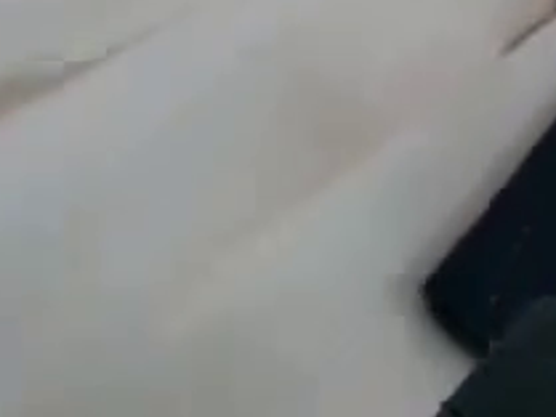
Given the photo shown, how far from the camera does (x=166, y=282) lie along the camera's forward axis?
0.569ft

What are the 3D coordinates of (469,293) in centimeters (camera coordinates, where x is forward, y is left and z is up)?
(18.5, -4.2, -1.9)

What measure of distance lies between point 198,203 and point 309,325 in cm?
3.3

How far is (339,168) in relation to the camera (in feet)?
0.612

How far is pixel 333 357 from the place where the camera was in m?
0.180

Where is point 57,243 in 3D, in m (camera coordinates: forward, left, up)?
(0.170, 0.038, -0.006)

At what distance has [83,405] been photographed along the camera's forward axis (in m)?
0.167

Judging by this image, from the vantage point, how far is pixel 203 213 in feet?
0.583

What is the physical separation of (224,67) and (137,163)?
27mm

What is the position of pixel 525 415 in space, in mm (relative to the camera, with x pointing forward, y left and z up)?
(69, -21, -17)

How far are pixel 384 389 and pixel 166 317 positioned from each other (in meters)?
0.047

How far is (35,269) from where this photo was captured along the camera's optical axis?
16.8cm

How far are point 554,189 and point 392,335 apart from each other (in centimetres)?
5.3

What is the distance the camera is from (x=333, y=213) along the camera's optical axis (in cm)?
18.5

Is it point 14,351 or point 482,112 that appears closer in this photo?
point 14,351

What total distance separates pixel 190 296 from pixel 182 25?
0.055 m

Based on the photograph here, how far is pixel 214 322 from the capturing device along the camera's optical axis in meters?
0.175

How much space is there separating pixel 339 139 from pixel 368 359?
0.156ft

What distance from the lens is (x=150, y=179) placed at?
0.176m
